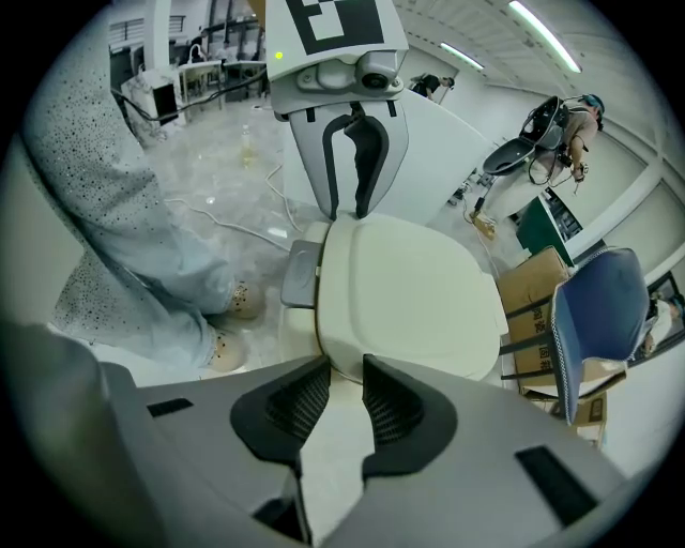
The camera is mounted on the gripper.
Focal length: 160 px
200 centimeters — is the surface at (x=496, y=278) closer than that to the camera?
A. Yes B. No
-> A. Yes
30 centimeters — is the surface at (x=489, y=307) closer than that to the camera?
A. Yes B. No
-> A. Yes
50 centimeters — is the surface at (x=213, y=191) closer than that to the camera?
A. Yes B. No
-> B. No
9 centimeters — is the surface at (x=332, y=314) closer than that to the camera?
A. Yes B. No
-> B. No
